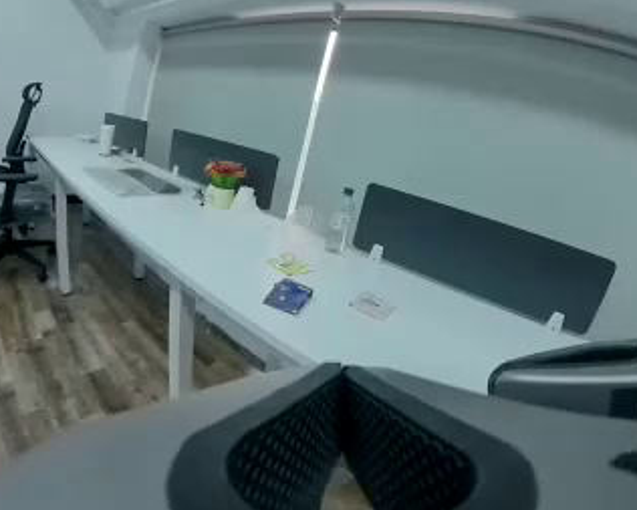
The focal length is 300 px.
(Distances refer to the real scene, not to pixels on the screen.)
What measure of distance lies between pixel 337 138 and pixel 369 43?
473 mm

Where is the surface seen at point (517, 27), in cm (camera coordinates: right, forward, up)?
(74.7, 82.4, 84.8)

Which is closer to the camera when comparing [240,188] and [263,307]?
[263,307]

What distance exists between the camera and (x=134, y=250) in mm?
2265

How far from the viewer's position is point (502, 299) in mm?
823

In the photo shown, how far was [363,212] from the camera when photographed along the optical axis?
1015 millimetres

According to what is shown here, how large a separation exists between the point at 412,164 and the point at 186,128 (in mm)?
1647

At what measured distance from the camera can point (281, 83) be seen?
4.862 ft

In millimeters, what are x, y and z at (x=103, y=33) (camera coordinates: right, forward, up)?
(-2169, 2205, 2108)

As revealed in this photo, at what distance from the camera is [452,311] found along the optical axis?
771mm

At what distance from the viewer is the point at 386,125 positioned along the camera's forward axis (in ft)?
4.000

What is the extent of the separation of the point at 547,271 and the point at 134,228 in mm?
1179

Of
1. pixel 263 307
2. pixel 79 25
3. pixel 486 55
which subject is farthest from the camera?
pixel 79 25

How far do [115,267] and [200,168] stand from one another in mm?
1114

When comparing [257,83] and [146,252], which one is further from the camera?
[257,83]

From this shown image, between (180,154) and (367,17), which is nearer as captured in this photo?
(367,17)

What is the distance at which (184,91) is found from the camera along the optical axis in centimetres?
196.1

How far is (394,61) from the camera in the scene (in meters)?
1.140

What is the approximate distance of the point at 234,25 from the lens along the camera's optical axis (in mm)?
1591

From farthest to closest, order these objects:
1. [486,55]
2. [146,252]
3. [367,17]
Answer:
[367,17] > [486,55] > [146,252]

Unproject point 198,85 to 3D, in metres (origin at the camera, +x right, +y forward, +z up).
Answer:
(-0.854, 1.864, 1.160)

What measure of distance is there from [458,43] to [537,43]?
1.027 feet

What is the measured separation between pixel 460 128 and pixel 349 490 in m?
1.423
